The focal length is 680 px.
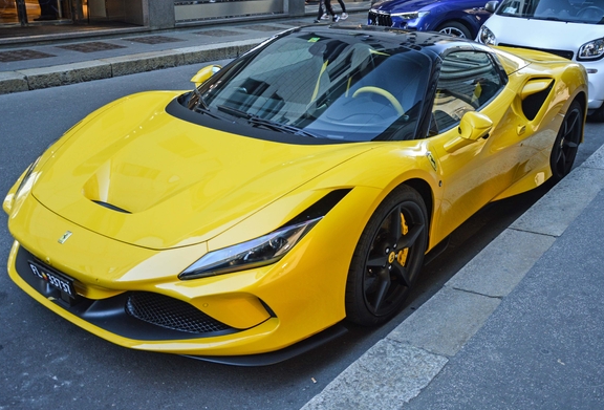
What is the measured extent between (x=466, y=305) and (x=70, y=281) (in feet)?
6.05

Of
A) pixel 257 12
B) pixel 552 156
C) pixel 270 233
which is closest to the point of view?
pixel 270 233

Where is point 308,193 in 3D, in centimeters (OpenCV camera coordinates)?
(3, -5, 282)

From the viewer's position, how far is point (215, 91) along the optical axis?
401 cm

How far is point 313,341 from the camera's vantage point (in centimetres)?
285

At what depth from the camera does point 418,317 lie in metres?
3.20

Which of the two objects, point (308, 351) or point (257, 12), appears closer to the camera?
point (308, 351)

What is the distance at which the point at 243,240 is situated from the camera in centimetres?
264

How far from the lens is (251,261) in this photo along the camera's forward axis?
2.61 metres

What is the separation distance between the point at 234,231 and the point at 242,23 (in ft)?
43.6

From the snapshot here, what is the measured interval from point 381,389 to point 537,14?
6777mm

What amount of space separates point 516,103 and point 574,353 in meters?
1.90

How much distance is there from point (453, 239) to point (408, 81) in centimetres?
120

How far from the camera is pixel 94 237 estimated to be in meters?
2.77

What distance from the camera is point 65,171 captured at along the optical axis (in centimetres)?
332

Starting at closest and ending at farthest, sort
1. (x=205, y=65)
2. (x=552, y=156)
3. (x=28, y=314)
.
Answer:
(x=28, y=314)
(x=552, y=156)
(x=205, y=65)

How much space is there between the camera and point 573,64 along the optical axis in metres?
5.31

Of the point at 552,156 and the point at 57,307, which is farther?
the point at 552,156

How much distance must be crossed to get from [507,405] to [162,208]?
1592 mm

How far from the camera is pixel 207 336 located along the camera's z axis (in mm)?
2660

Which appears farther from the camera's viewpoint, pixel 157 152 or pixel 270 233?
pixel 157 152

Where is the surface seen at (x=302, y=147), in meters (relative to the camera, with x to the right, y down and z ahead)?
(0.00, -0.28, 3.23)

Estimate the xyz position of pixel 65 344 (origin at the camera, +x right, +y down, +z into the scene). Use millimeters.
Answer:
(-1056, 623, 3018)
